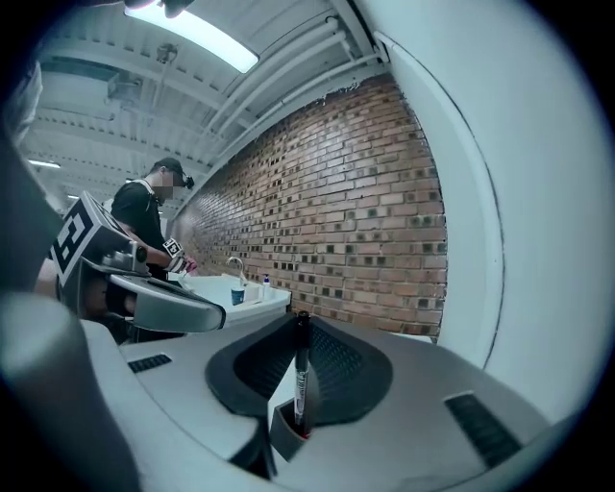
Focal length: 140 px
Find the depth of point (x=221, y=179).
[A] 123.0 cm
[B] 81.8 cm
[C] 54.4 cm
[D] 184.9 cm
[D] 184.9 cm
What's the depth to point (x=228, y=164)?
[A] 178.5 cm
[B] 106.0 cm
[A] 178.5 cm
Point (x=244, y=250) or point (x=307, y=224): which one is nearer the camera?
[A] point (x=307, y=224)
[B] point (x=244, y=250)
[A] point (x=307, y=224)
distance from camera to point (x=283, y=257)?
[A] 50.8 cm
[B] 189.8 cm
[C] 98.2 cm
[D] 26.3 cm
[C] 98.2 cm
